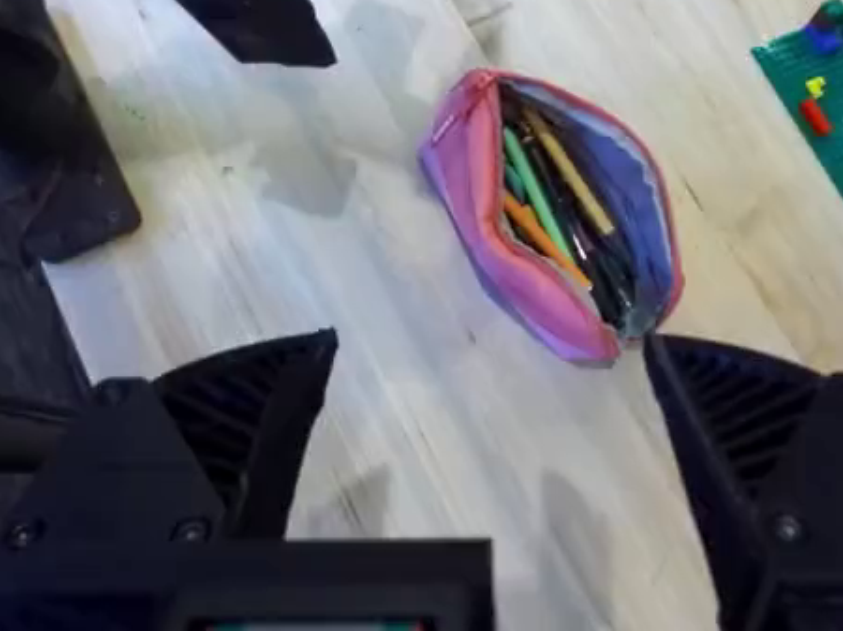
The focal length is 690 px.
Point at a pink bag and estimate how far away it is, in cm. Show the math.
Pixel: (461, 154)
Endpoints: (448, 97), (666, 316)
Apparent size = √((666 − 448)² + (316 − 97)²) = 309 px
Actual size ≈ 21.0 cm
Depth = focal length × actual size / apparent size = 690 × 21.0 / 309 = 46.9 cm
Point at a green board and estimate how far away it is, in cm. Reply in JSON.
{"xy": [795, 62], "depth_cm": 58.5}
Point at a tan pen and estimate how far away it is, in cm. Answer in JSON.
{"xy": [570, 173], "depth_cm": 48.1}
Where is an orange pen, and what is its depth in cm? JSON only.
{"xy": [519, 212], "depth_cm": 47.6}
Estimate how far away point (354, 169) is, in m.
0.515
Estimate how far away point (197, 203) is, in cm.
49.3
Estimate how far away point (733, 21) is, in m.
0.595
